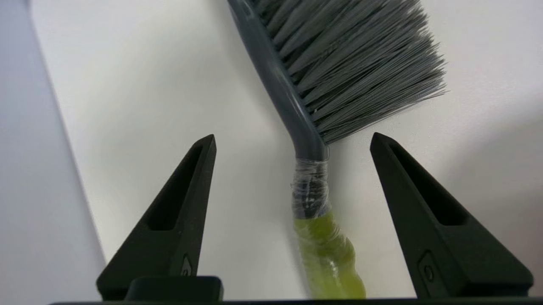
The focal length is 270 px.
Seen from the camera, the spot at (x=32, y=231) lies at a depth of 0.212 meters.
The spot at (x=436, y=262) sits 0.076 meters from the camera.
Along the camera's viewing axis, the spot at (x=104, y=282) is 0.063 meters out.
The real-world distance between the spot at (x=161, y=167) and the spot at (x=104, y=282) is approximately 0.158 meters.
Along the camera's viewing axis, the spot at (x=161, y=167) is 0.212 meters out.
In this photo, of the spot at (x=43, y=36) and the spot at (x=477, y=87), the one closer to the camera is the spot at (x=477, y=87).
